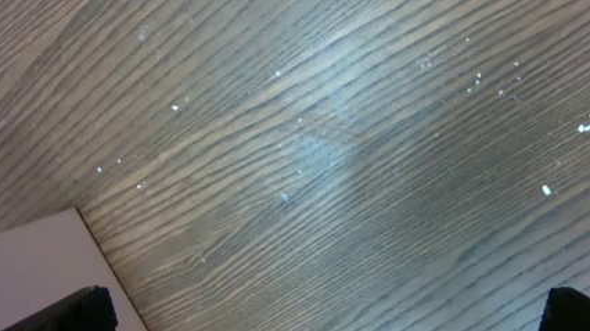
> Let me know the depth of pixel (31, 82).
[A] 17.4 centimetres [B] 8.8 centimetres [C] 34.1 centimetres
C
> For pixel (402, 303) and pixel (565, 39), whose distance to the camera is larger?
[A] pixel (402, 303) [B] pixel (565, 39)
A
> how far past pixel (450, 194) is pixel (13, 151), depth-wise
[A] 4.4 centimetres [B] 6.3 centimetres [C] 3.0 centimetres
B
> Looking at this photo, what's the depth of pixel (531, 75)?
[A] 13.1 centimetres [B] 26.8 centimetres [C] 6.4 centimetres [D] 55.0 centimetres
B
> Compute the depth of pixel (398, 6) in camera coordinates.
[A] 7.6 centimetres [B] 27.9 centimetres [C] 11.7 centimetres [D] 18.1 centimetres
B
